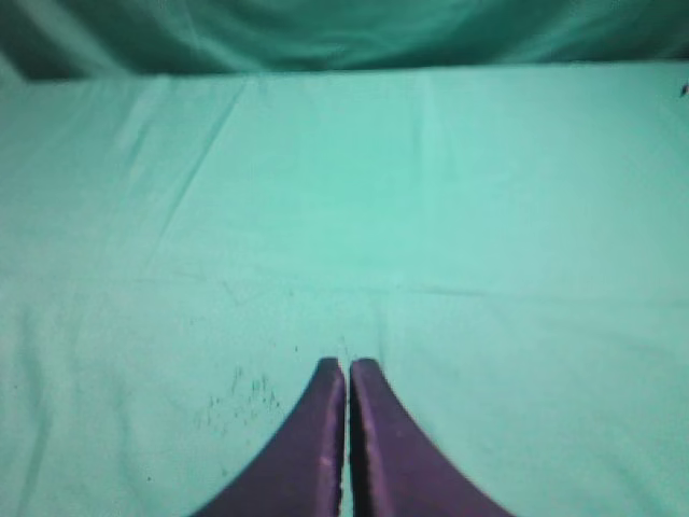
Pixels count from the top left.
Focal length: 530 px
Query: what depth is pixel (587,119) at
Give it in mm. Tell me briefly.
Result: Close to 541 millimeters.
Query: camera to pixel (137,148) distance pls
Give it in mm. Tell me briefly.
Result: 613 millimeters from the camera.
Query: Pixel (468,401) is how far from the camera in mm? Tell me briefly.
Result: The camera is 340 millimeters from pixel (468,401).
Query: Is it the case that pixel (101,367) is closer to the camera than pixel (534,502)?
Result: nope
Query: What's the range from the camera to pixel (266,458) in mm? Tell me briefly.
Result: It's roughly 77 millimeters from the lens.
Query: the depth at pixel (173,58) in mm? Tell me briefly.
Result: I'd say 713 millimeters.
